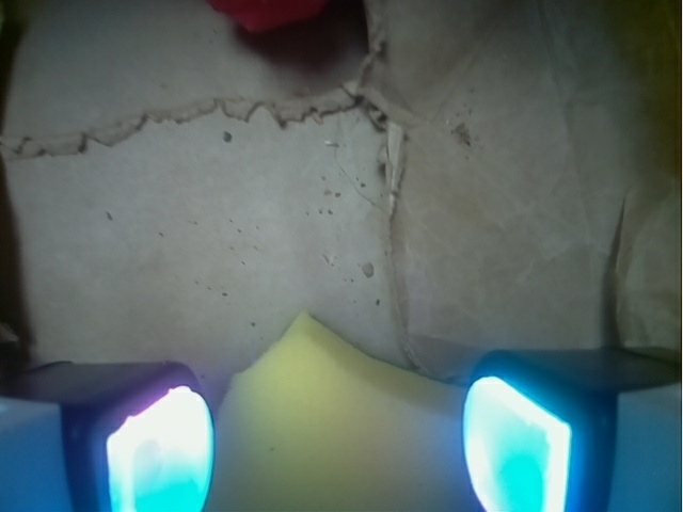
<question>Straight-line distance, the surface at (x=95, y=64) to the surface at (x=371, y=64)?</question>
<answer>2.9 inches</answer>
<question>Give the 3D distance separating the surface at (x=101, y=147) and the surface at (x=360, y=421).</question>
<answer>4.0 inches</answer>
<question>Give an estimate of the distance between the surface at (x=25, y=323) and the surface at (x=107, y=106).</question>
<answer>2.4 inches</answer>
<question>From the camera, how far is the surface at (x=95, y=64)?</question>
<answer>3.6 inches</answer>
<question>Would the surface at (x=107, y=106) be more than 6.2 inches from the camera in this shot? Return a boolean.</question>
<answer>false</answer>
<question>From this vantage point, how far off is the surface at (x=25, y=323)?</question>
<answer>3.4 inches</answer>
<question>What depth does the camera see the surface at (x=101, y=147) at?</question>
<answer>3.6 inches</answer>
